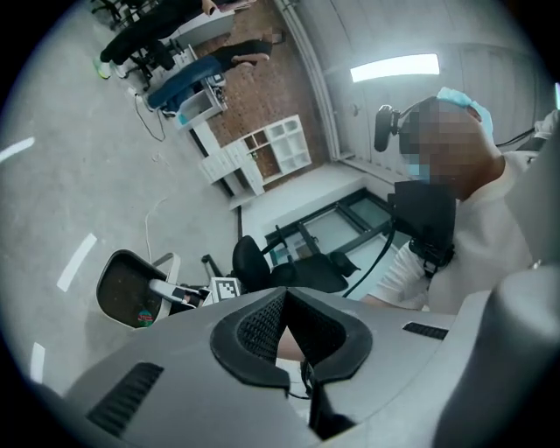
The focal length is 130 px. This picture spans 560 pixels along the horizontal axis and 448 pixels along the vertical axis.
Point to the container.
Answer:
[127, 290]

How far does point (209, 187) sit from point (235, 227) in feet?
2.731

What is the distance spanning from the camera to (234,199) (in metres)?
2.659

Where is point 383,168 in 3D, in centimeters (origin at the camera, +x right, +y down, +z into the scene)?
(189.7, -103.8, 202.8)

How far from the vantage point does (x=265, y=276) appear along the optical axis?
3.480 feet

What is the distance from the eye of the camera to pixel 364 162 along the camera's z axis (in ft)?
7.886

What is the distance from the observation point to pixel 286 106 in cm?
213.5

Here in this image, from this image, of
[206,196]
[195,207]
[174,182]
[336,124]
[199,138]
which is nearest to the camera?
[174,182]

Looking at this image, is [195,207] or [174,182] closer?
[174,182]

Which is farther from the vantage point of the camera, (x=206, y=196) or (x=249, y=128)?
(x=249, y=128)

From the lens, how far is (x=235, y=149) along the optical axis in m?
1.843

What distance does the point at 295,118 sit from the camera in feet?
6.819

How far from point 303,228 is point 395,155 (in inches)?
79.94

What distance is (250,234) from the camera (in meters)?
2.194

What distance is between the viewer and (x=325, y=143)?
2785 millimetres

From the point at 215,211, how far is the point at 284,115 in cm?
228.8

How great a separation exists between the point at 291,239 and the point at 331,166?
6.500ft

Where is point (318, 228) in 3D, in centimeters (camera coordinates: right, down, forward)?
(62.5, 9.1, 223.1)
